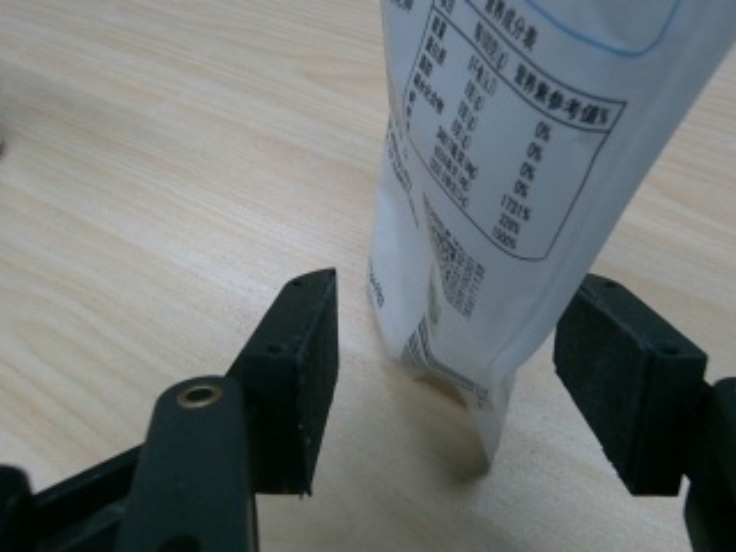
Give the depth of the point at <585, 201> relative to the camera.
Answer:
~6.1 centimetres
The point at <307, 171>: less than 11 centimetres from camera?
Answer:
no
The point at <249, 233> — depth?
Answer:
~19.7 centimetres
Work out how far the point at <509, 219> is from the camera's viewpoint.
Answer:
~7.1 centimetres
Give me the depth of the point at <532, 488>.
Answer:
~13.4 centimetres
